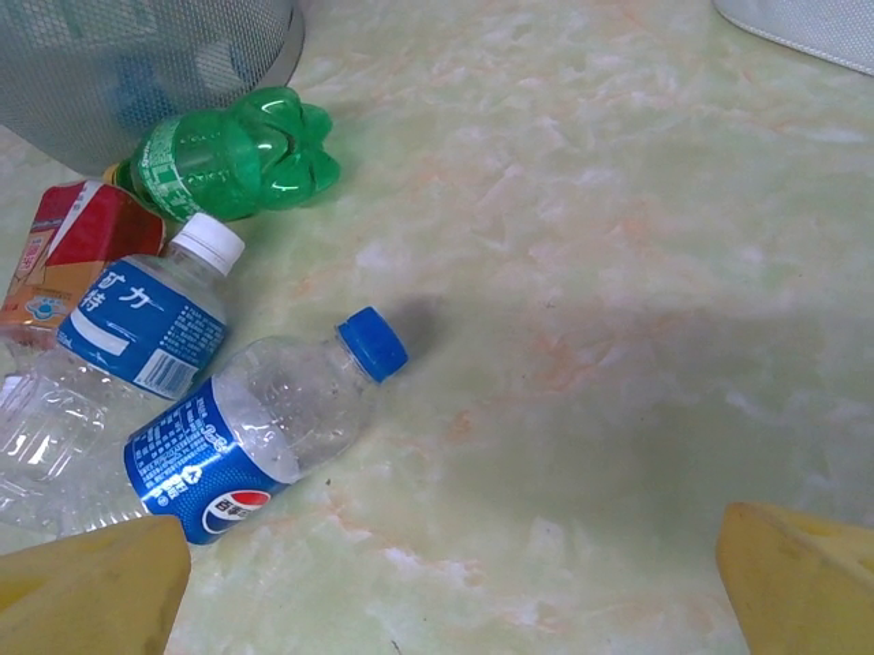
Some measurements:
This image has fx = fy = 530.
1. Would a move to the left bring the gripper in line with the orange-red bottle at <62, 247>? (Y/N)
Y.
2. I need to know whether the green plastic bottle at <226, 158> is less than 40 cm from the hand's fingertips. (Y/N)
Y.
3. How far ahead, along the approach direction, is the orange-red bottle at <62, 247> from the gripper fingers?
Estimated 20.5 cm.
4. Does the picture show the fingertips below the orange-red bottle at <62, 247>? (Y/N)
Y.
